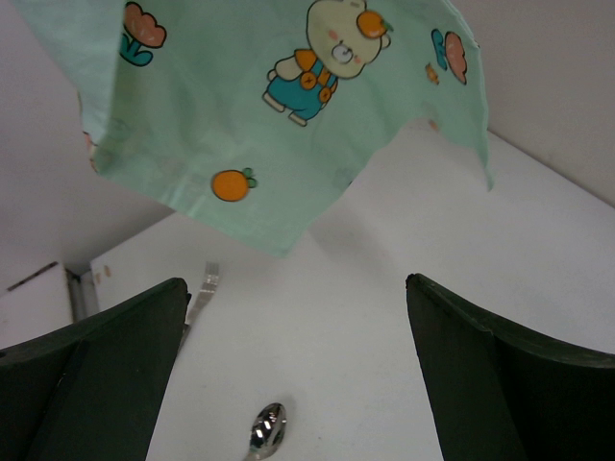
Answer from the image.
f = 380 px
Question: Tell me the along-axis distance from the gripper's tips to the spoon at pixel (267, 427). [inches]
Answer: 0.9

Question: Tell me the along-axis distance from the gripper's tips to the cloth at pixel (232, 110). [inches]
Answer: 8.1

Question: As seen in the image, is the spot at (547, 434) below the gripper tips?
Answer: yes

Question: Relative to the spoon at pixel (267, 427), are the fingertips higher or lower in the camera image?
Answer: higher

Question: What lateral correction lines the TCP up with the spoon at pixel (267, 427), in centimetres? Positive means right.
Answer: -4.1

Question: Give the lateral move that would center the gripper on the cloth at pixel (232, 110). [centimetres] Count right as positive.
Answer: -6.0

